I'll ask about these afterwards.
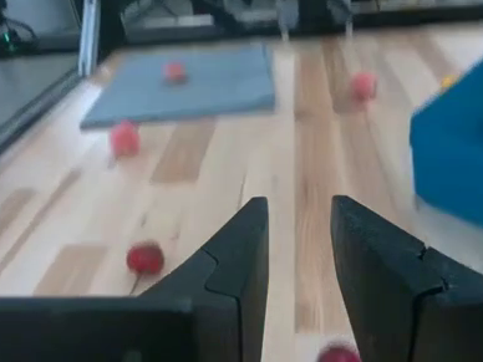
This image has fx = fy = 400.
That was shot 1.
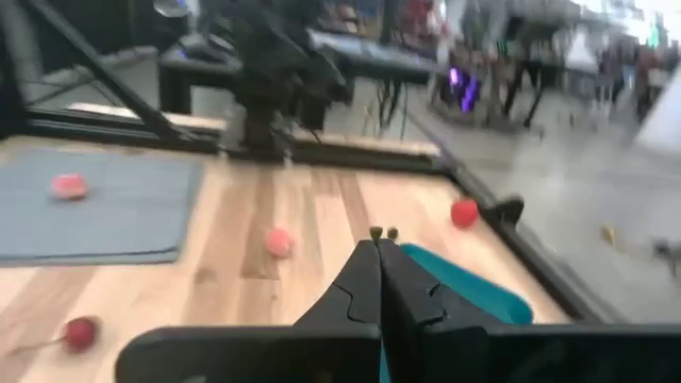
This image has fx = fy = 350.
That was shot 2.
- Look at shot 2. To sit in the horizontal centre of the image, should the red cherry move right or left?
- left
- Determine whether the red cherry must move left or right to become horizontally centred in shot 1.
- right
